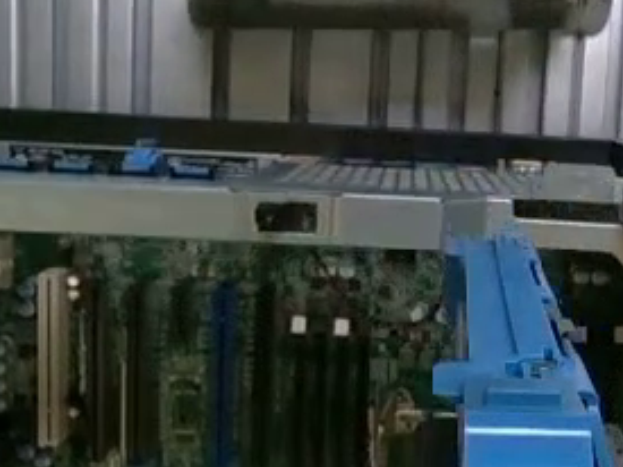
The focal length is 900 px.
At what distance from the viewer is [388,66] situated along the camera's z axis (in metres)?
0.444

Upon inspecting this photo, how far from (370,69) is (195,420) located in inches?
7.78

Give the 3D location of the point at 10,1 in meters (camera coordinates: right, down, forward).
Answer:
(-0.145, -0.114, 0.458)

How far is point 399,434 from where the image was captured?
1.488ft

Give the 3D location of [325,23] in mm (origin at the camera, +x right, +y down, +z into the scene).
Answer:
(7, -104, 444)

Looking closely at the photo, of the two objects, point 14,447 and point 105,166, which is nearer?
point 105,166

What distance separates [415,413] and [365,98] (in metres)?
0.161

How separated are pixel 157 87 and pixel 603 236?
0.818 ft

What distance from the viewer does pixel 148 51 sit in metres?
0.455

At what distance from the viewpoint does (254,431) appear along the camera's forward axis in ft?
1.504

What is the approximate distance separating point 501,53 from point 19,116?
0.237 metres

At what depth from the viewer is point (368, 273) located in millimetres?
445

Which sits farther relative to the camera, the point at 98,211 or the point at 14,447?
the point at 14,447

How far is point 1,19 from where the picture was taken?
46.0 cm

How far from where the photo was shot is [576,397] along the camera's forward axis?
12.5cm

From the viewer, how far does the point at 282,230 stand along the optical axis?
293 millimetres

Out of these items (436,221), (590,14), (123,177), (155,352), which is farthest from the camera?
(155,352)

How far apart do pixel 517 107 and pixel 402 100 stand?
59 mm

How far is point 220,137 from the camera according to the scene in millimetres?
445

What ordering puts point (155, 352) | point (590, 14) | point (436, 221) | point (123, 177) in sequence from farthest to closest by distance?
1. point (155, 352)
2. point (590, 14)
3. point (123, 177)
4. point (436, 221)

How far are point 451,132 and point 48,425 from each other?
0.799 ft

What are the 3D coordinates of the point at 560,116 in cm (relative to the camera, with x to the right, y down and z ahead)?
(12.6, -5.9, 43.8)

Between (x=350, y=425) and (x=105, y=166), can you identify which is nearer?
(x=105, y=166)
